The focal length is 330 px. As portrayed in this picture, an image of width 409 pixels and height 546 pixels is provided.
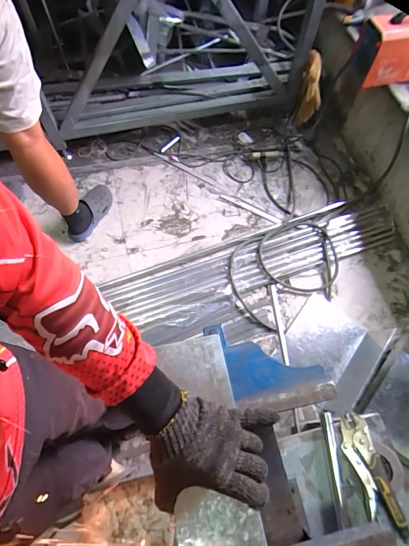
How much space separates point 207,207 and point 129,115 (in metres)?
0.553

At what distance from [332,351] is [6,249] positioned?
123.5 cm

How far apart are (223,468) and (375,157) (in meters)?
1.592

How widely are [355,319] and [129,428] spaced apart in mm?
926

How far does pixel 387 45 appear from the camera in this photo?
1.184 m

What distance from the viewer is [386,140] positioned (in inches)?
57.07

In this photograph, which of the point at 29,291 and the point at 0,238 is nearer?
the point at 0,238

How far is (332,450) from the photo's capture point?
0.653 metres

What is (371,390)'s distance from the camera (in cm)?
114.2

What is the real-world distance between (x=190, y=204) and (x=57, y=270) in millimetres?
1305

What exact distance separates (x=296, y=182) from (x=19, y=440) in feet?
4.834

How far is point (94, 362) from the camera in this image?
329 millimetres

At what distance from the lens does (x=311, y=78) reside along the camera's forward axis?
4.845 ft

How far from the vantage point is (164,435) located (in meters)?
0.373

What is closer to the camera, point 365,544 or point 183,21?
point 365,544

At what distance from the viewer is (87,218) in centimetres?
142.8

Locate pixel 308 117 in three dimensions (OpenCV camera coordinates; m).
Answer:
(0.503, -0.746, 1.605)

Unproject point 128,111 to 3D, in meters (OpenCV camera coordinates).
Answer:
(-0.349, -0.740, 1.528)

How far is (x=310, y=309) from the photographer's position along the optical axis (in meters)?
1.336

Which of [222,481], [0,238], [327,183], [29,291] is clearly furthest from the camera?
[327,183]

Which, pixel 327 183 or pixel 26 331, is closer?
pixel 26 331

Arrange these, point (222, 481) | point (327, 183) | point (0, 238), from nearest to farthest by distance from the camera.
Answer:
point (0, 238), point (222, 481), point (327, 183)

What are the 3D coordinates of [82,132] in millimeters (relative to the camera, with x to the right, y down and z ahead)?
(-581, -667, 1587)
